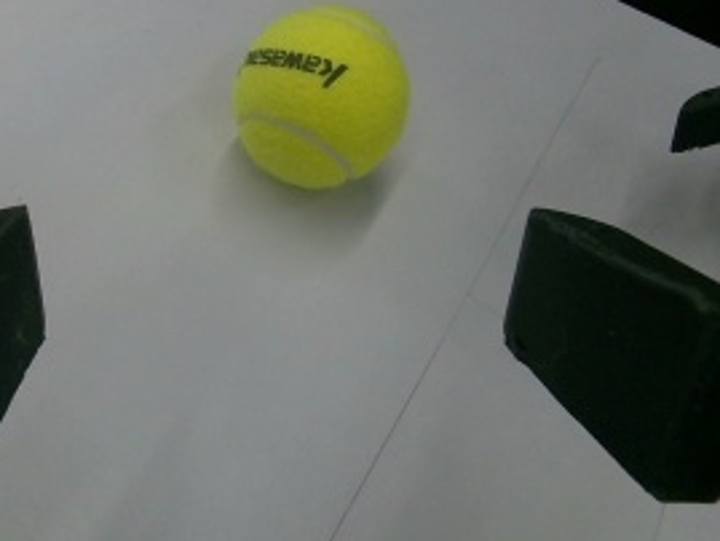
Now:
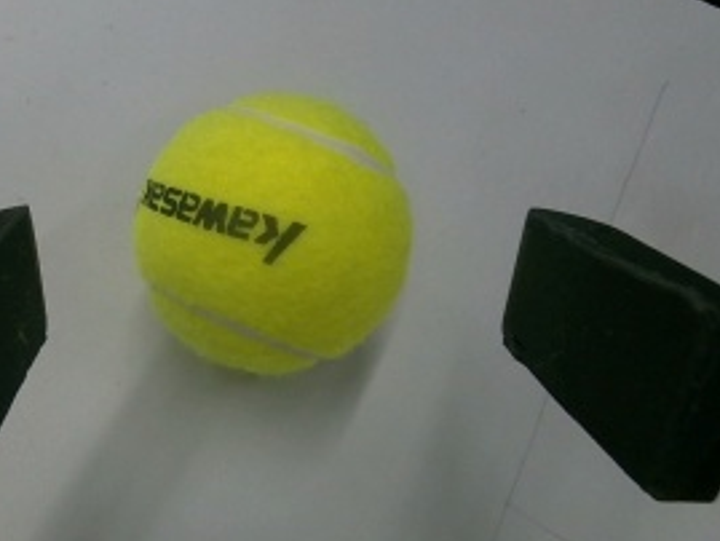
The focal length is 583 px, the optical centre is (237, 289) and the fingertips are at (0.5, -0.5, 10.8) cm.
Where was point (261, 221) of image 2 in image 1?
[322, 62]
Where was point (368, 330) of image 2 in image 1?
[382, 155]
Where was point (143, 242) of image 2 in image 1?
[245, 86]
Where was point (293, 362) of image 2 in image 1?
[332, 169]
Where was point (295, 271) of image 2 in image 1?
[340, 93]
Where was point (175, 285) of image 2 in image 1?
[266, 106]
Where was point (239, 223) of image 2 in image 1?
[309, 63]
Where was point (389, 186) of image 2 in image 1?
[396, 56]
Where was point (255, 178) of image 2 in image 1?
[320, 40]
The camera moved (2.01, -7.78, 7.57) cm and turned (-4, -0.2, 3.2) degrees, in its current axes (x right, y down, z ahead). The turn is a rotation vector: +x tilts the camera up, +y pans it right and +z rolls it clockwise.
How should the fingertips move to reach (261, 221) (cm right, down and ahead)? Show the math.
Same point in image 1: (322, 62)
Lens distortion: small
Corrected for the turn = (322, 62) rotated by (4, 0.2, -3.2) degrees = (312, 9)
Disparity in y = 9 - 221 = -212 px
Pixels from centre = 9 - 289 = -280 px
Depth = (focal length × move down - pixels from centre × move ahead) / disparity = (583 × (-7.78) - (-280) × 7.57) / (-212) = (-4535.74 - (-2119.6)) / (-212) = -2416.14 / (-212) = 11.4 cm
Right of the camera = (x - centre x) × depth / focal length = (261 - 237) × 11.4 / 583 = 0.5 cm
Down from the camera = (y - centre y) × depth / focal length = (221 - 289) × 11.4 / 583 = -1.3 cm
Offset = (right, down, depth) - fingertips = (0.5, -1.3, 11.4) - (0.5, -0.5, 10.8) = (0.0, -0.8, 0.6) cm
Between the fingers? maybe
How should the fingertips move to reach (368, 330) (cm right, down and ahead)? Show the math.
Same point in image 1: (382, 155)
Lens distortion: small
Corrected for the turn = (382, 155) rotated by (4, 0.2, -3.2) degrees = (378, 103)
Disparity in y = 103 - 330 = -227 px
Pixels from centre = 103 - 289 = -186 px
Depth = (focal length × move down - pixels from centre × move ahead) / disparity = (583 × (-7.78) - (-186) × 7.57) / (-227) = (-4535.74 - (-1408.02)) / (-227) = -3127.72 / (-227) = 13.8 cm
Right of the camera = (x - centre x) × depth / focal length = (368 - 237) × 13.8 / 583 = 3.1 cm
Down from the camera = (y - centre y) × depth / focal length = (330 - 289) × 13.8 / 583 = 1.0 cm
Offset = (right, down, depth) - fingertips = (3.1, 1.0, 13.8) - (0.5, -0.5, 10.8) = (2.6, 1.5, 3.0) cm
Between the fingers? no
